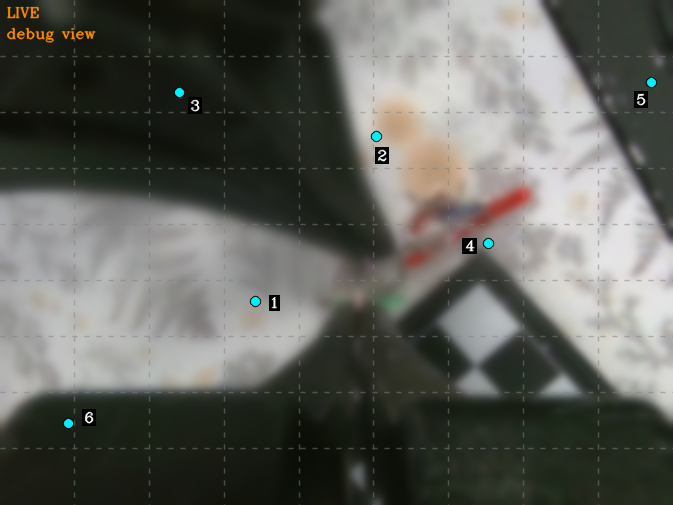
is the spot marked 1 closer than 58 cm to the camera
Yes.
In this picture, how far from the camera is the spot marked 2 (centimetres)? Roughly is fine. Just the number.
31
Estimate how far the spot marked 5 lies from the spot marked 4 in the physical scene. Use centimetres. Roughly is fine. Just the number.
14
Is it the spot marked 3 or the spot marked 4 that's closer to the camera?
spot marked 3
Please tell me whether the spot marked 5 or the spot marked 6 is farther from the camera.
spot marked 5
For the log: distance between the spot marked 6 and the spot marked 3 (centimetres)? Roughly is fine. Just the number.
7
